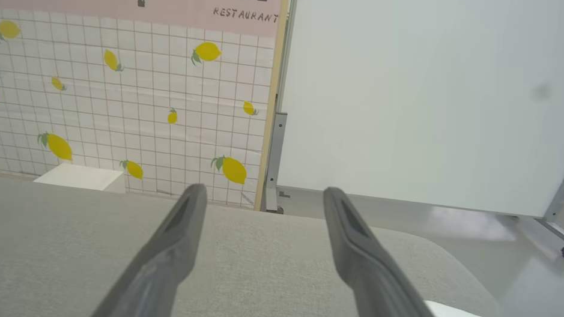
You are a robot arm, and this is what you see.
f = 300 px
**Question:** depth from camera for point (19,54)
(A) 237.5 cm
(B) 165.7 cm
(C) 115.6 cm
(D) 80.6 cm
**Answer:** D

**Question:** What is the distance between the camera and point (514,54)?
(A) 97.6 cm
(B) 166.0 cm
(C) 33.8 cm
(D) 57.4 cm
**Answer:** A

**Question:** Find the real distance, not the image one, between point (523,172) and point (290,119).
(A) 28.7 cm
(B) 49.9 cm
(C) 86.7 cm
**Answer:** C

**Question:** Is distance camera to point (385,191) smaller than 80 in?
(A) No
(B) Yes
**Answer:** B

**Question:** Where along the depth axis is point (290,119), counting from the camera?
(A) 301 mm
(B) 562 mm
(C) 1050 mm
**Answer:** C

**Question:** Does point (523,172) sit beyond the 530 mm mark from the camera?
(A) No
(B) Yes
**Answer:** B

